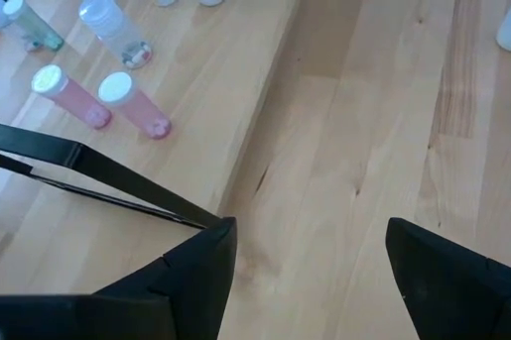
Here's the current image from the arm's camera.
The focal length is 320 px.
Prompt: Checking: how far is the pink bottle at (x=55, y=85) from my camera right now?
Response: about 0.248 meters

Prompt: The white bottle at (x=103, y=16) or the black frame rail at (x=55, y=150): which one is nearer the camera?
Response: the black frame rail

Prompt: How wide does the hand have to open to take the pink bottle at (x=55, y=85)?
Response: about 0.022 meters

